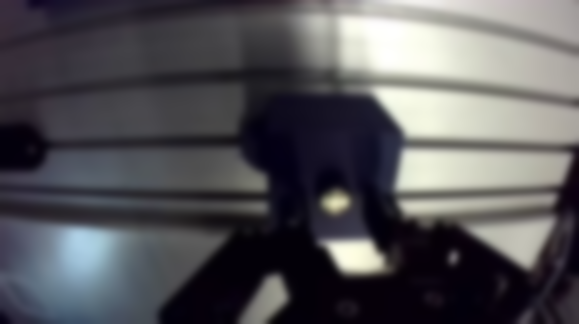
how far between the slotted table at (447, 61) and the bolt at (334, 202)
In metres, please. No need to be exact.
0.14 m
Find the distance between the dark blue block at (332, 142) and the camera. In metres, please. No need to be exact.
0.17 m
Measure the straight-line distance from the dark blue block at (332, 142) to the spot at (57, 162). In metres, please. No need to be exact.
0.25 m
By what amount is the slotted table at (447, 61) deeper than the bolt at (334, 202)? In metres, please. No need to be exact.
0.04 m
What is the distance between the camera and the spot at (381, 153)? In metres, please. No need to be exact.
0.17 m
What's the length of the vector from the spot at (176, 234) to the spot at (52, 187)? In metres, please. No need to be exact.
0.14 m
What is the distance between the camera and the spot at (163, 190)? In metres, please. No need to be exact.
0.27 m
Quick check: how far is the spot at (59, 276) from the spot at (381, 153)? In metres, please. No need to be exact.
0.38 m
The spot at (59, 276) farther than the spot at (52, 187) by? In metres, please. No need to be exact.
0.05 m
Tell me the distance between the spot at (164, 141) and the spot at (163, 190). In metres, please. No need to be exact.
0.04 m
